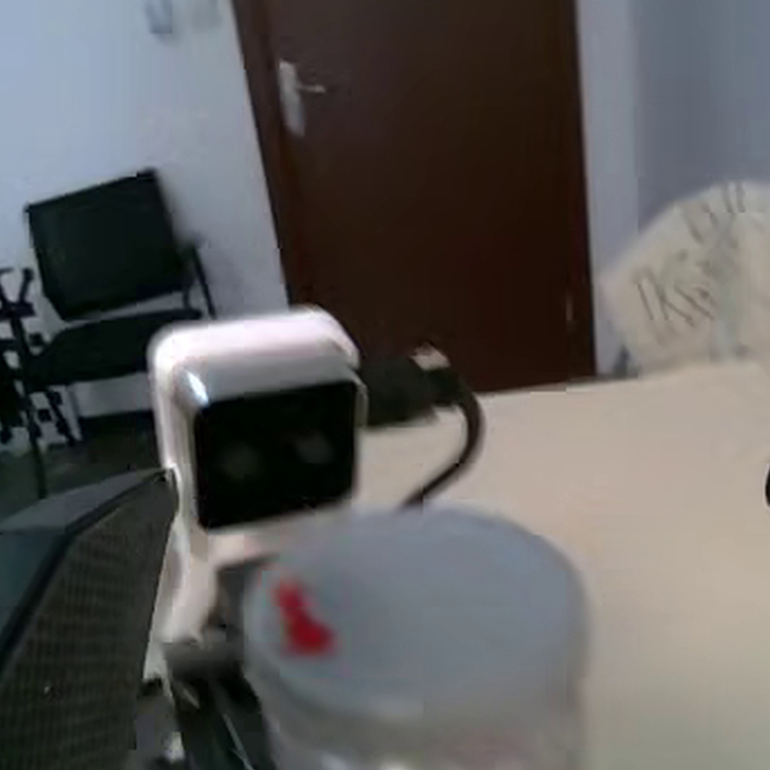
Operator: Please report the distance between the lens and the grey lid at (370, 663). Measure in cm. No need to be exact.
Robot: Close to 13 cm.
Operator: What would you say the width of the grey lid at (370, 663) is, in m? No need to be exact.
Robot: About 0.05 m across.
